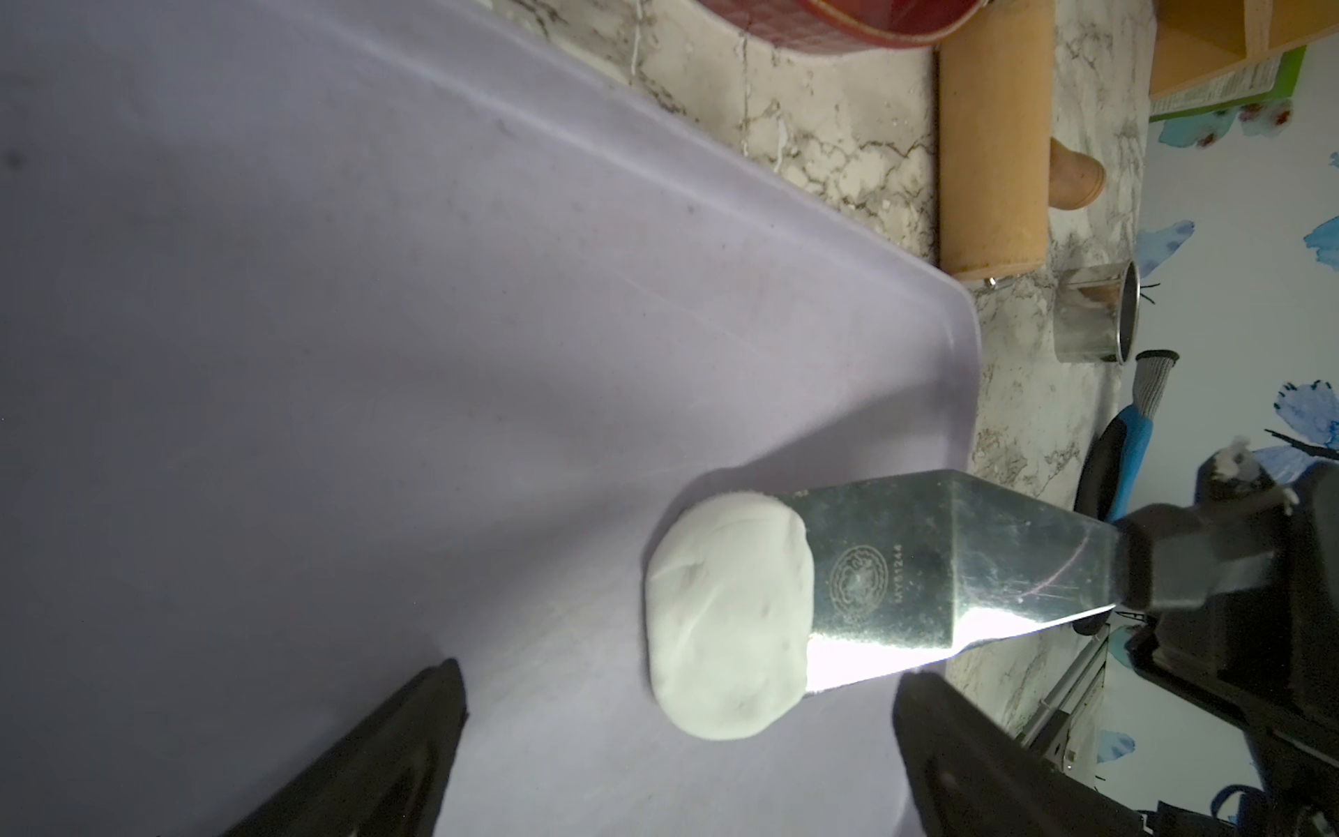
Query: To grasp the dough at pixel (724, 616), what opening width is needed? Round it.
Result: 2 inches
Query: Which one's nearer, the dough at pixel (724, 616) or the purple mat at pixel (362, 326)?
Result: The purple mat
Query: What's the straight distance from the metal scraper at pixel (941, 565) over to the purple mat at pixel (362, 326)? Round it.
Result: 6 inches
